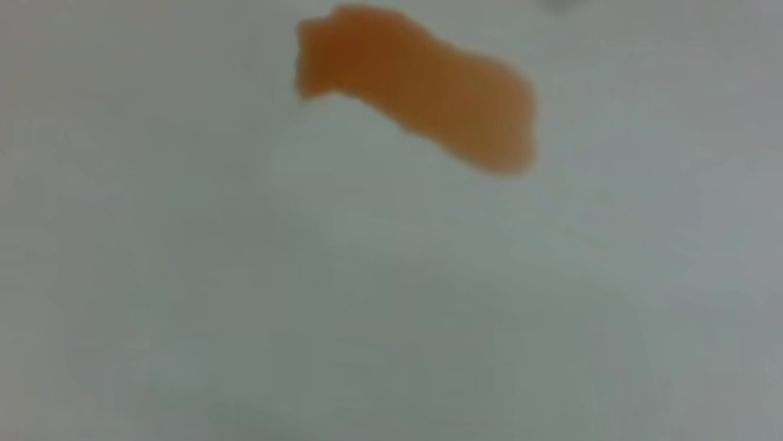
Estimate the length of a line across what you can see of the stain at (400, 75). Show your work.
Physical size ≈ 6.0 cm
Opposite edges: (298, 34), (533, 128)
Size in the image = √((533 − 298)² + (128 − 34)²) = 253 px
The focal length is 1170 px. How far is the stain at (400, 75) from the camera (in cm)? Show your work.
Distance = focal length × physical size / size in the image = 1170 × 6.0 / 253 = 27.7 cm
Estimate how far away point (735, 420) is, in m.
0.257
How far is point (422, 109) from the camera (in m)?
0.277
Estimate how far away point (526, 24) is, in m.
0.298
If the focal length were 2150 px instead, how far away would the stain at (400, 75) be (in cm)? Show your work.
Distance = focal length × physical size / size in the image = 2150 × 6.0 / 253 = 51.0 cm
